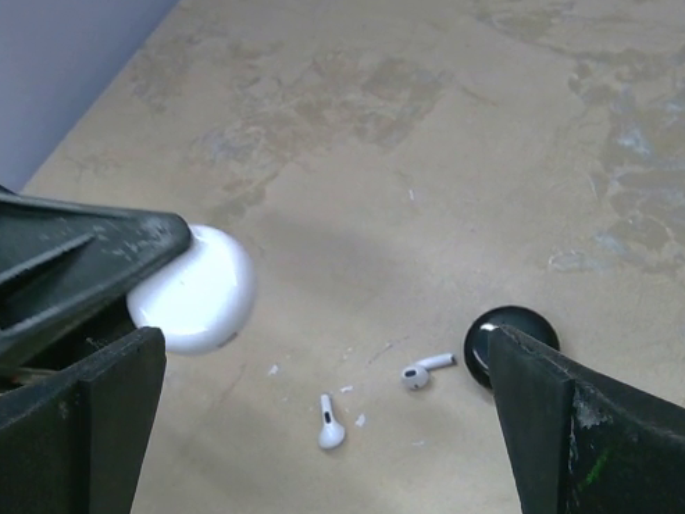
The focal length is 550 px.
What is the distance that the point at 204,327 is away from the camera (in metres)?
0.196

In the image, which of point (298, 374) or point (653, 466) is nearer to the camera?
point (653, 466)

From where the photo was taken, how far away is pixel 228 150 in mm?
480

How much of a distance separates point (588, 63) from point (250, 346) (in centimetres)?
30.0

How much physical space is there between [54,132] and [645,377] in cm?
62.9

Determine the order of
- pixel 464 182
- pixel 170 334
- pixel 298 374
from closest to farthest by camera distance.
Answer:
pixel 170 334 → pixel 298 374 → pixel 464 182

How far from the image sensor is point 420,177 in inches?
15.18

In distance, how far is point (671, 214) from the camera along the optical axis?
12.04 inches

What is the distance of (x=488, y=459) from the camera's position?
280mm

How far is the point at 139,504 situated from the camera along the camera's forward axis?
0.345m

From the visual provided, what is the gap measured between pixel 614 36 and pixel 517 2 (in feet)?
0.283

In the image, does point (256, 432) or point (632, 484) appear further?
point (256, 432)

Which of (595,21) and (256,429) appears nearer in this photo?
(256,429)

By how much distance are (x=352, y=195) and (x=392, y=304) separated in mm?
97

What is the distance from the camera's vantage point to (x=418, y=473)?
0.950 feet

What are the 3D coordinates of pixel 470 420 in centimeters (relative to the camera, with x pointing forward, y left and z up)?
(29.3, -6.9, -8.8)

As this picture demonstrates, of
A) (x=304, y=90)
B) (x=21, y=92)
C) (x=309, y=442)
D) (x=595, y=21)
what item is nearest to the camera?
(x=309, y=442)

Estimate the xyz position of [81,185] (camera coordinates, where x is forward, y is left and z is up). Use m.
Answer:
(0.544, 0.263, 0.072)

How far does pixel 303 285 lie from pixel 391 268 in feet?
0.208

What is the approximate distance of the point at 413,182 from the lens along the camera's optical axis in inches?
15.16

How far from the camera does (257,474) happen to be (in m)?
0.324

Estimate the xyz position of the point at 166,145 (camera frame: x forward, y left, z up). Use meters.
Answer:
(0.519, 0.168, 0.106)

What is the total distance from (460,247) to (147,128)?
1.169 feet
